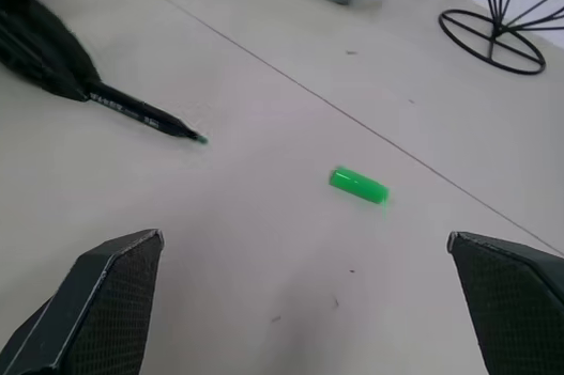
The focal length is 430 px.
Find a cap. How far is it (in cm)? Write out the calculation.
Pixel: (357, 185)
Edge pixels: (330, 173), (387, 197)
Size in the image = √((387 - 330)² + (197 - 173)²) = 62 px
True size ≈ 3.9 cm
Distance = focal length × true size / size in the image = 430 × 3.9 / 62 = 27.0 cm
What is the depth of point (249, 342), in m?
0.17
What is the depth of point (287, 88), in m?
0.32
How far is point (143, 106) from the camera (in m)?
0.25
